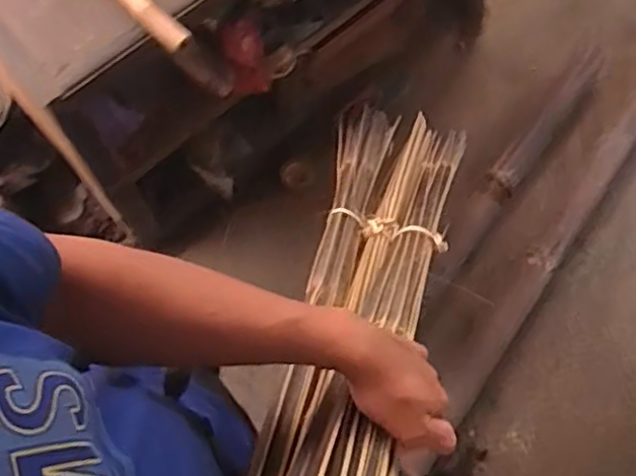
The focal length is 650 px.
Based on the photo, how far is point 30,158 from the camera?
1525 mm

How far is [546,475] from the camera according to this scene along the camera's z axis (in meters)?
1.516

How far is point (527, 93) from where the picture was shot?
69.36 inches

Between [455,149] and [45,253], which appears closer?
[45,253]

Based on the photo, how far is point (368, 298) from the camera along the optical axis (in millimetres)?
705

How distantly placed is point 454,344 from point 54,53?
1.054 metres

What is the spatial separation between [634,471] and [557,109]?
0.866 metres

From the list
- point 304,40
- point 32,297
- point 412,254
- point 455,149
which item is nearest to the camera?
point 32,297

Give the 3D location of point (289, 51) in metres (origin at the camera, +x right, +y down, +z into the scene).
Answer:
(-0.056, -0.368, 1.266)

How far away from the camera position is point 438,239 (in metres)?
0.840

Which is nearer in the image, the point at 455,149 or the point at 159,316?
the point at 159,316

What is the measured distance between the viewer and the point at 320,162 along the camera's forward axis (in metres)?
1.687

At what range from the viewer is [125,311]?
1.469ft

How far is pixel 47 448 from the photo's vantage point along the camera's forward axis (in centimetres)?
28.0

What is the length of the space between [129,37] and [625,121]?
1.300m

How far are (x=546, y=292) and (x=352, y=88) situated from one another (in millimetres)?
688

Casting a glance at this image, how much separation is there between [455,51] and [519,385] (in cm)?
87.9

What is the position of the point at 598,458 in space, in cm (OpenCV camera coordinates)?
(60.7, 47.6, 151.5)

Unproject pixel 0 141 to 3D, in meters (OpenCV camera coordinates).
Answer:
(-0.752, -0.227, 1.484)

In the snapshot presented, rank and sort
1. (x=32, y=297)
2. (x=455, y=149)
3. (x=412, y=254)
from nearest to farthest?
(x=32, y=297) < (x=412, y=254) < (x=455, y=149)

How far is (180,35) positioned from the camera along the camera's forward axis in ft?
3.003

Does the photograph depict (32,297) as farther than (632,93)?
No

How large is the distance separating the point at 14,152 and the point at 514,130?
4.123 ft
